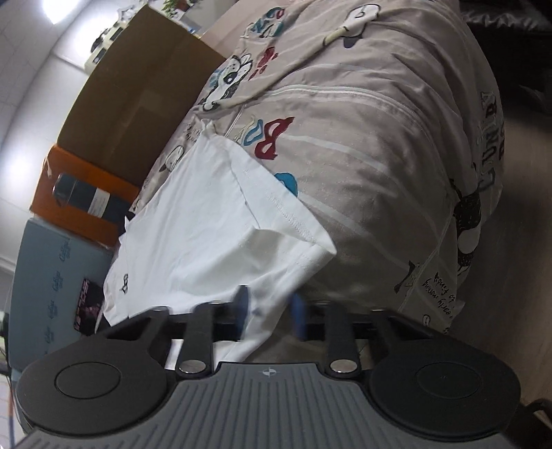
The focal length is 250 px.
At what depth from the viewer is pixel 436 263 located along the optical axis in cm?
23.9

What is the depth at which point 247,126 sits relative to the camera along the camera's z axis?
0.30 m

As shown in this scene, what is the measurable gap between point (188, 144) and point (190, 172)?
104 millimetres

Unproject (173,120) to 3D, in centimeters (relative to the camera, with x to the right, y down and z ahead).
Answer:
(-23.6, -27.9, 58.3)

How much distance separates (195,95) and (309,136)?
0.50m

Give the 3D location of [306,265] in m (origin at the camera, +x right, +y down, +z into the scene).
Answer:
(0.022, 0.019, 0.138)

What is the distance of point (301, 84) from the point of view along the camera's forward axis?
0.762 feet

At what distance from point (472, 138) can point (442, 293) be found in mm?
185

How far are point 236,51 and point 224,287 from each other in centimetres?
47.0

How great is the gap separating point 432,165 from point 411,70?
8.1 cm

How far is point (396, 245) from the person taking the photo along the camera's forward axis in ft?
0.61

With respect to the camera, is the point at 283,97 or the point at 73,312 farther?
the point at 73,312

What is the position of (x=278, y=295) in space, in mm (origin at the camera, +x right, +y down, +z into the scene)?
(7, 36, 141)

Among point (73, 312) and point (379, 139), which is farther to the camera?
point (73, 312)

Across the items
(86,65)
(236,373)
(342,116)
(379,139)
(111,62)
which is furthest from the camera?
(86,65)

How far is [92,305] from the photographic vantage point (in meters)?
0.55

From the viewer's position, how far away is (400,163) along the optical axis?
0.546ft

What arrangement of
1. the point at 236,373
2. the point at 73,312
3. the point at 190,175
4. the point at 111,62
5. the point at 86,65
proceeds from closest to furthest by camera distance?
1. the point at 236,373
2. the point at 190,175
3. the point at 111,62
4. the point at 73,312
5. the point at 86,65

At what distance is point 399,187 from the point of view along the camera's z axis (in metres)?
0.17

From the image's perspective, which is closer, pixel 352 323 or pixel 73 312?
pixel 352 323

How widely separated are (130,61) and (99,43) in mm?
3508

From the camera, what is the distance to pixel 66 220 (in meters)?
0.54

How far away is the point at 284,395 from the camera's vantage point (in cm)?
4.8
